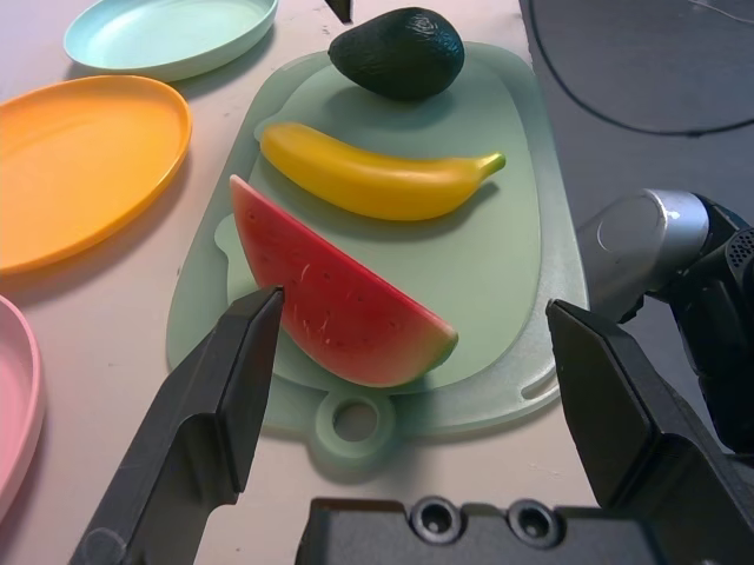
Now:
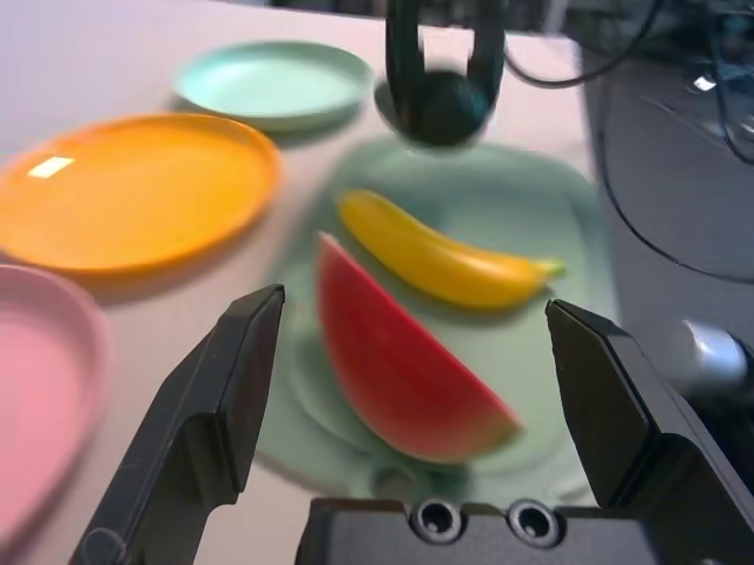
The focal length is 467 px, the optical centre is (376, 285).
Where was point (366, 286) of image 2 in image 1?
[280, 223]
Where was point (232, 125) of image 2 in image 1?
[134, 81]
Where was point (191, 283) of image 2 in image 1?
[122, 260]
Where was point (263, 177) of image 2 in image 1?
[176, 131]
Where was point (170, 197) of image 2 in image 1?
[83, 174]
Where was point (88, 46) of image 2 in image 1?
out of view
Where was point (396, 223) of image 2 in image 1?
[318, 149]
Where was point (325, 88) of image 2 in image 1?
[229, 18]
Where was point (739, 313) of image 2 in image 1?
[715, 169]
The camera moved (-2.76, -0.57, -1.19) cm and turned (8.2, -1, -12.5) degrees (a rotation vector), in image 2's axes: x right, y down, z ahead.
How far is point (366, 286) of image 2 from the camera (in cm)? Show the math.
Same point in image 1: (280, 223)
Lens distortion: small
With the camera's turn undone = (280, 223) rotated by (-8.2, 1, 12.5) degrees = (298, 272)
Disparity in x = 298 − 366 = -68 px
Pixels from centre = 298 − 376 = -78 px
Depth = (focal length × move right − pixels from centre × move ahead) / disparity = (467 × (-2.76) − (-78) × (-1.19)) / (-68) = (-1288.92 − 92.82) / (-68) = -1381.74 / (-68) = 20.3 cm
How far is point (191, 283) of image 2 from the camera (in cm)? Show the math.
Same point in image 1: (122, 260)
Lens distortion: small
With the camera's turn undone = (122, 260) rotated by (-8.2, 1, 12.5) degrees = (138, 274)
Disparity in x = 138 − 191 = -53 px
Pixels from centre = 138 − 376 = -238 px
Depth = (focal length × move right − pixels from centre × move ahead) / disparity = (467 × (-2.76) − (-238) × (-1.19)) / (-53) = (-1288.92 − 283.22) / (-53) = -1572.14 / (-53) = 29.7 cm
